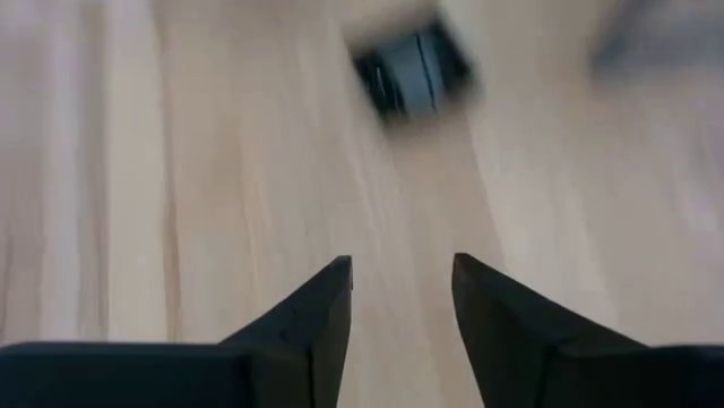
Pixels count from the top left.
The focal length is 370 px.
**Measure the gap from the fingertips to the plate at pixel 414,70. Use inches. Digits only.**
5.6

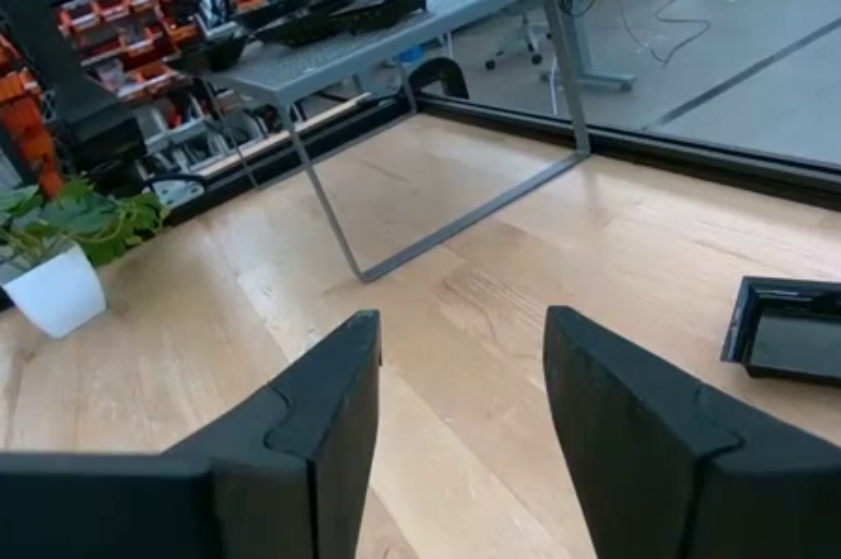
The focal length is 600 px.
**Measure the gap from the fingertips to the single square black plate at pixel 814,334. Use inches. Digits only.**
9.3

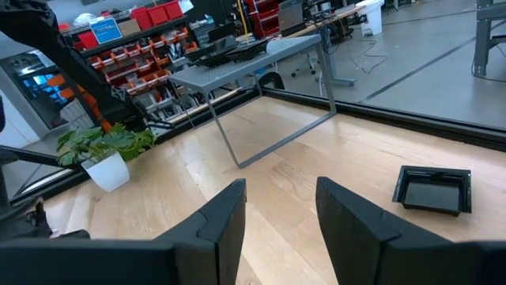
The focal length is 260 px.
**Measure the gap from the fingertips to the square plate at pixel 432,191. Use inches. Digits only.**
9.3

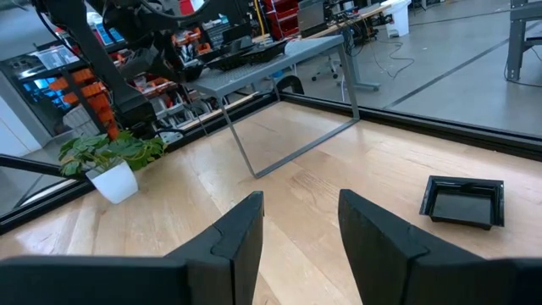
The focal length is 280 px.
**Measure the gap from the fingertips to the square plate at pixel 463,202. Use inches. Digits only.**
9.4

